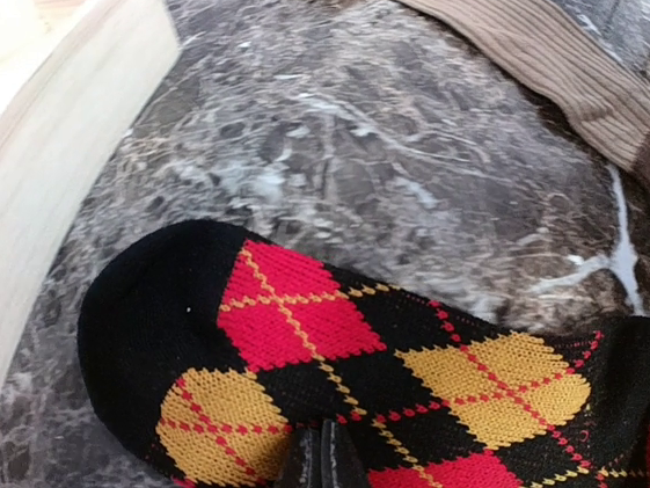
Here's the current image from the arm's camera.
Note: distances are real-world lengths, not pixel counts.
Q: Estimate the distance that separates the spot at pixel 490,297 and the spot at pixel 329,427.
A: 2.4 inches.
Q: What's nearer the camera in this picture, the spot at pixel 615,268 or the spot at pixel 329,427?
A: The spot at pixel 329,427.
Q: Please estimate how far the spot at pixel 234,231 lies from the spot at pixel 615,268.
A: 5.2 inches.
